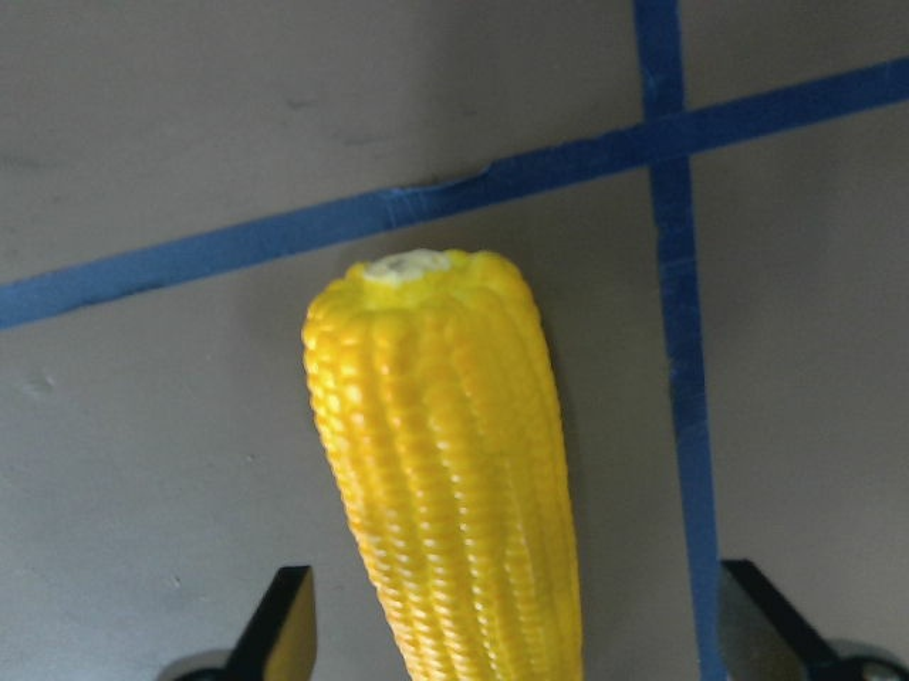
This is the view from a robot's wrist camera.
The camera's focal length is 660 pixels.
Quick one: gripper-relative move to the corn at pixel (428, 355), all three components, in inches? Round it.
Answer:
Move the gripper 1 in to the left, 2 in up and 1 in back.
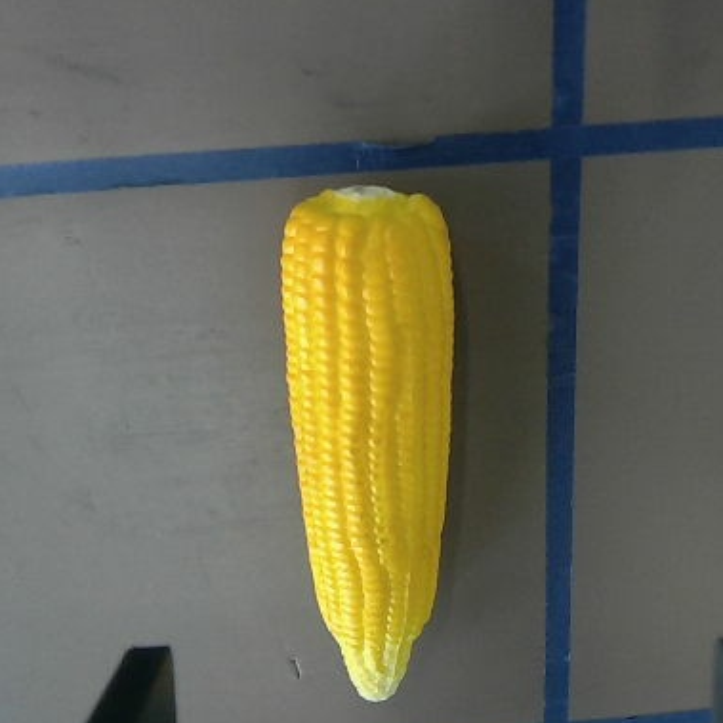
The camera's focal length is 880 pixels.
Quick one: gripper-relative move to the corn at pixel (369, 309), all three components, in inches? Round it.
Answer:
Move the gripper 0 in to the left, 2 in up and 4 in forward.
